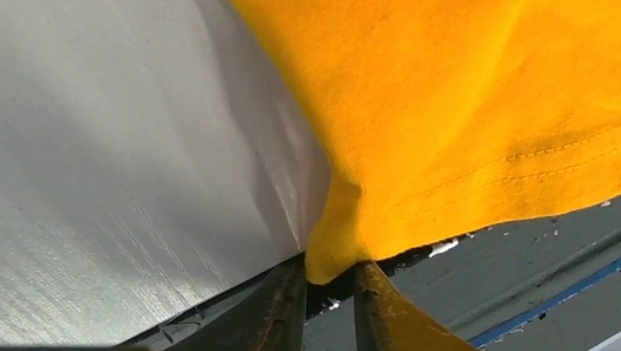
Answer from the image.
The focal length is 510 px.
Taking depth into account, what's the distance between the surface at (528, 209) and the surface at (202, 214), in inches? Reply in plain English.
Around 3.7 inches.
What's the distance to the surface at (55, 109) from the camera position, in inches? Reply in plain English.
Roughly 3.9 inches from the viewpoint.
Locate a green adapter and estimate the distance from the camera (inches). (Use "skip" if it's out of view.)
skip
